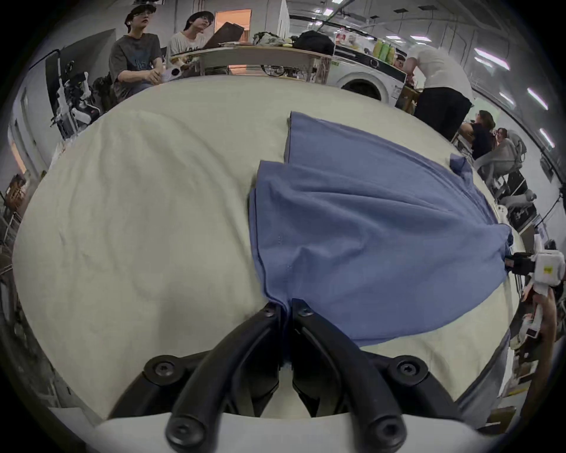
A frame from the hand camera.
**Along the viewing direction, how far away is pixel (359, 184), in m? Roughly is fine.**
About 0.17 m from the camera.

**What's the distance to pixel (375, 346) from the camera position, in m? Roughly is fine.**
0.11 m, roughly.

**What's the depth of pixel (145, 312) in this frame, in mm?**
Estimated at 88 mm.

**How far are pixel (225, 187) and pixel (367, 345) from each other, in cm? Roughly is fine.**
19 cm or so.

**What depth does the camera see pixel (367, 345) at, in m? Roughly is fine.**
The camera is 0.11 m from pixel (367, 345).

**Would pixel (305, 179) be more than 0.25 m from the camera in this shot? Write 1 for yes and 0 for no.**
0

